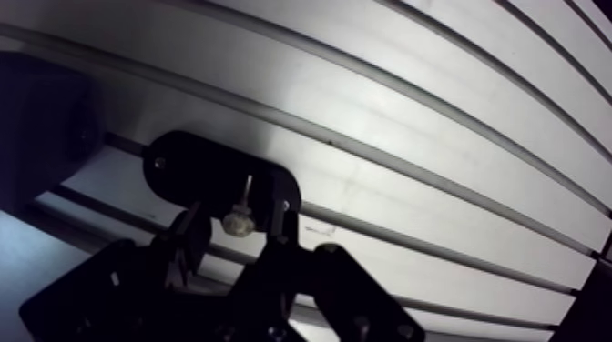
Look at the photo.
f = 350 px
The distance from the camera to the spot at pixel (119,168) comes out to 21cm.
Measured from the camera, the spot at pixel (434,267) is 26cm away.
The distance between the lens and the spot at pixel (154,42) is 19cm.
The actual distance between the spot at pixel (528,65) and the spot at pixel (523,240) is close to 15cm.
